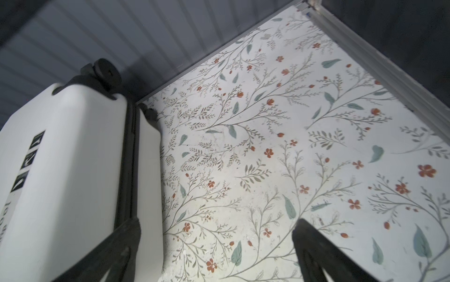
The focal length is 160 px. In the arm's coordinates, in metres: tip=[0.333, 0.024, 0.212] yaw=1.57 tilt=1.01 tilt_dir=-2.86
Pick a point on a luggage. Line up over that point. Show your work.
Luggage: at (80, 180)
Spot straight below the gripper: (264, 226)
Error right in the picture ≈ -0.201 m
Error up in the picture ≈ 0.051 m
Picture right, in the arm's axes = (cos(yaw), sin(yaw)) = (cos(1.57), sin(1.57)) = (0.001, 1.000)
Picture up, in the arm's axes = (-sin(yaw), cos(yaw)) = (-1.000, 0.001)
Move = error right × picture right + error up × picture up = -0.201 × (0.001, 1.000) + 0.051 × (-1.000, 0.001) = (-0.051, -0.201) m
New position = tip + move = (0.333, 0.024) + (-0.051, -0.201) = (0.282, -0.177) m
Distance to move = √((-0.051)² + (-0.201)²) = 0.207 m
Lined up already (within 0.02 m)? 0.207 ≥ 0.02, so no
